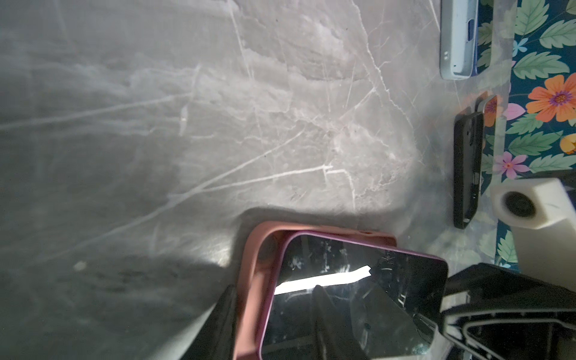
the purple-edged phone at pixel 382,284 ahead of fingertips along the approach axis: 3.0 cm
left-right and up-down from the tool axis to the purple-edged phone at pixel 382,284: Right 7.3 cm and down 3.0 cm
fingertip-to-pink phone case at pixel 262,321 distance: 1.5 cm
